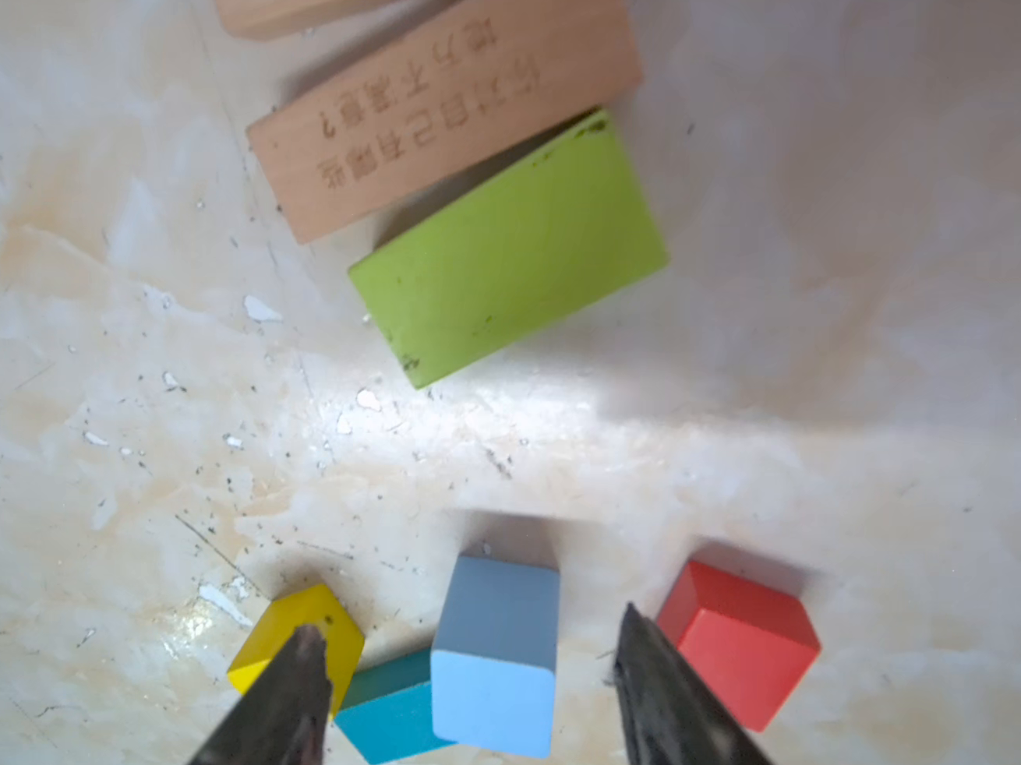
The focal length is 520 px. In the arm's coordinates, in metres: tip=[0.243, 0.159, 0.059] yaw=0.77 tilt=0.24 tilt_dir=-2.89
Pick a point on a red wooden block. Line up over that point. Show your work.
Red wooden block: at (736, 628)
Going straight down, the gripper lands at: (517, 492)
Offset right in the image ≈ 0.055 m
Offset up in the image ≈ -0.019 m
Image right, in the arm's axes = (cos(yaw), sin(yaw)) = (cos(0.77), sin(0.77)) = (0.718, 0.696)
Image up, in the arm's axes = (-sin(yaw), cos(yaw)) = (-0.696, 0.718)
Move = offset right × image right + offset up × image up = 0.055 × (0.718, 0.696) + (-0.019) × (-0.696, 0.718) = (0.053, 0.025) m
Target = tip + move = (0.243, 0.159) + (0.053, 0.025) = (0.296, 0.184) m
Distance to move = √(0.053² + 0.025²) = 0.059 m
Lined up to begin with (within 0.02 m)? 0.059 ≥ 0.02, so no
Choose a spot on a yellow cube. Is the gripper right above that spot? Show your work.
Yellow cube: at (316, 608)
Going straight down, the gripper lands at: (517, 492)
Offset right in the image ≈ -0.059 m
Offset up in the image ≈ -0.042 m
Image right, in the arm's axes = (cos(yaw), sin(yaw)) = (cos(0.77), sin(0.77)) = (0.718, 0.696)
Image up, in the arm's axes = (-sin(yaw), cos(yaw)) = (-0.696, 0.718)
Move = offset right × image right + offset up × image up = -0.059 × (0.718, 0.696) + (-0.042) × (-0.696, 0.718) = (-0.013, -0.071) m
Target = tip + move = (0.243, 0.159) + (-0.013, -0.071) = (0.230, 0.088) m
Distance to move = √((-0.013)² + (-0.071)²) = 0.072 m
Lined up (within 0.02 m)? 0.072 ≥ 0.02, so no
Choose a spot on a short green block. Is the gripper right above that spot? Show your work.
Short green block: at (549, 235)
Going straight down, the gripper lands at: (517, 492)
Offset right in the image ≈ 0.007 m
Offset up in the image ≈ 0.066 m
Image right, in the arm's axes = (cos(yaw), sin(yaw)) = (cos(0.77), sin(0.77)) = (0.718, 0.696)
Image up, in the arm's axes = (-sin(yaw), cos(yaw)) = (-0.696, 0.718)
Move = offset right × image right + offset up × image up = 0.007 × (0.718, 0.696) + 0.066 × (-0.696, 0.718) = (-0.041, 0.052) m
Target = tip + move = (0.243, 0.159) + (-0.041, 0.052) = (0.202, 0.211) m
Distance to move = √((-0.041)² + 0.052²) = 0.066 m
Lined up (within 0.02 m)? 0.066 ≥ 0.02, so no
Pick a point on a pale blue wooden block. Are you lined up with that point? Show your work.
Pale blue wooden block: at (498, 625)
Going straight down, the gripper lands at: (517, 492)
Offset right in the image ≈ 0.000 m
Offset up in the image ≈ -0.022 m
Image right, in the arm's axes = (cos(yaw), sin(yaw)) = (cos(0.77), sin(0.77)) = (0.718, 0.696)
Image up, in the arm's axes = (-sin(yaw), cos(yaw)) = (-0.696, 0.718)
Move = offset right × image right + offset up × image up = 0.000 × (0.718, 0.696) + (-0.022) × (-0.696, 0.718) = (0.015, -0.016) m
Target = tip + move = (0.243, 0.159) + (0.015, -0.016) = (0.258, 0.143) m
Distance to move = √(0.015² + (-0.016)²) = 0.022 m
Lined up (within 0.02 m)? 0.022 ≥ 0.02, so no
